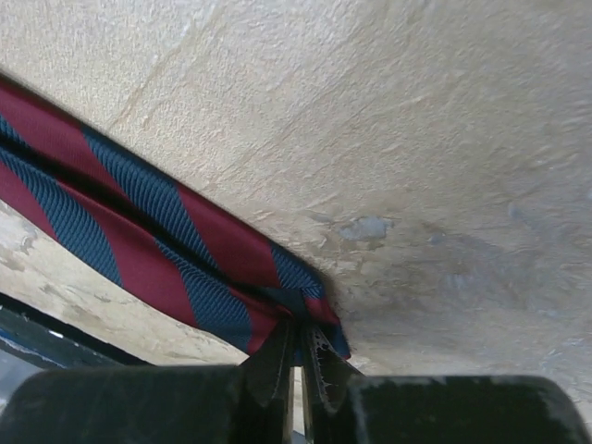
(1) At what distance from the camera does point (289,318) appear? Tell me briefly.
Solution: It's roughly 13.7 cm from the lens.
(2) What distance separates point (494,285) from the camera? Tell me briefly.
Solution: Close to 10.3 cm.
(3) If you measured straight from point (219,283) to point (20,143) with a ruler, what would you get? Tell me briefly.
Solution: About 7.5 cm, straight-line.
